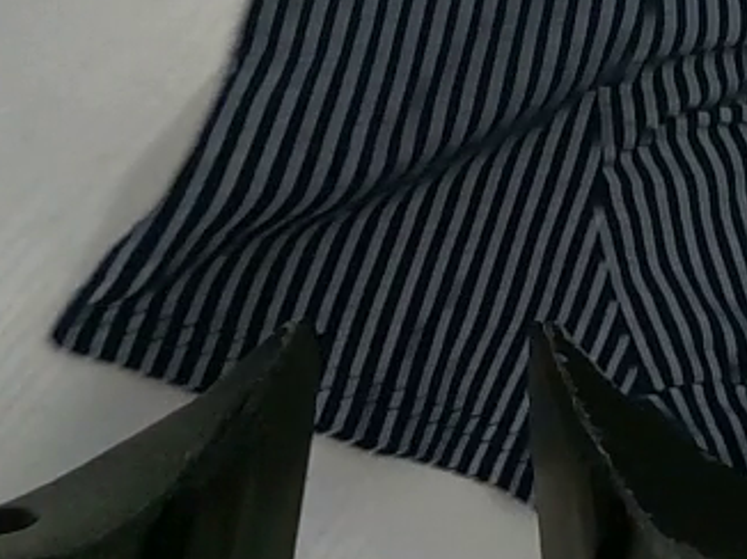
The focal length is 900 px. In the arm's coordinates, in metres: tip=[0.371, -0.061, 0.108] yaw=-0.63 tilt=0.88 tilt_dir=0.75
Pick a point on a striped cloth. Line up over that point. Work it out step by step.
Striped cloth: pixel (727, 69)
Where the gripper would land: (359, 287)
Offset right in the image: about 0.111 m
Offset up in the image: about 0.063 m
Image right, in the arm's axes = (cos(yaw), sin(yaw)) = (cos(-0.63), sin(-0.63)) = (0.808, -0.589)
Image up, in the arm's axes = (-sin(yaw), cos(yaw)) = (0.589, 0.808)
Move = offset right * image right + offset up * image up = 0.111 * (0.808, -0.589) + 0.063 * (0.589, 0.808) = (0.127, -0.014) m
Goal = tip + move = (0.371, -0.061) + (0.127, -0.014) = (0.498, -0.075) m
Distance to move = sqrt(0.127^2 + (-0.014)^2) = 0.128 m
Lined up before moving (within 0.02 m)? 0.128 >= 0.02, so no
